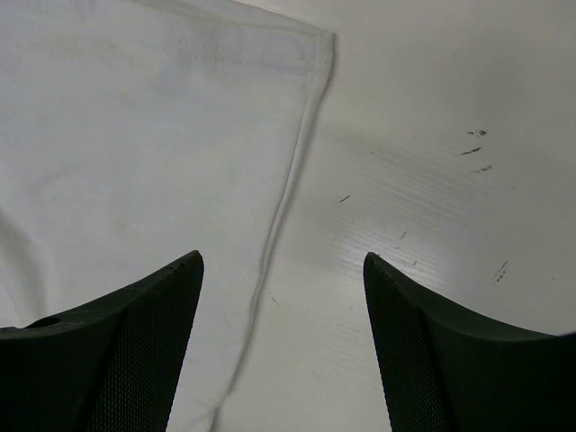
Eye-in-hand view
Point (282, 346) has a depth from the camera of 0.29 metres.
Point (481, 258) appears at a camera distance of 0.23 metres.
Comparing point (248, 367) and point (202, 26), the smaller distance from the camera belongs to point (202, 26).
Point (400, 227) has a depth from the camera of 0.23 metres.
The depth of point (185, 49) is 0.21 metres.
